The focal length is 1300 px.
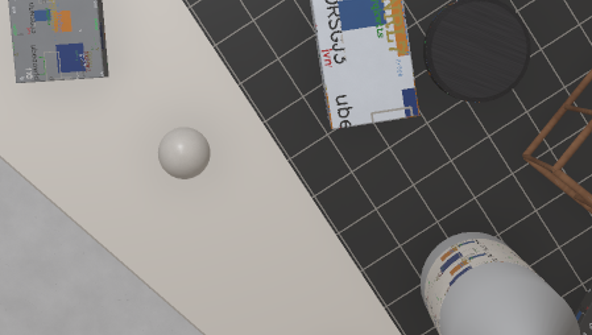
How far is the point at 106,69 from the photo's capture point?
1077 millimetres

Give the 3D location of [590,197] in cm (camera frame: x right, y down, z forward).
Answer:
(21.7, 2.2, 95.8)

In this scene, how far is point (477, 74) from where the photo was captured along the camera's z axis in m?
1.052

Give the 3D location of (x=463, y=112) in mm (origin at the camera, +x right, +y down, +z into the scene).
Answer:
(140, -46, 1090)

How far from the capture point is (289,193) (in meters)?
1.098

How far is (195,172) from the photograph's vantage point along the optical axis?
106.4cm

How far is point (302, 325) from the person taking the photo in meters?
1.108

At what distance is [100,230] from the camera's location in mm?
1102

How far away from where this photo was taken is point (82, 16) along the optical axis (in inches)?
41.67

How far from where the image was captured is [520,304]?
0.846 meters
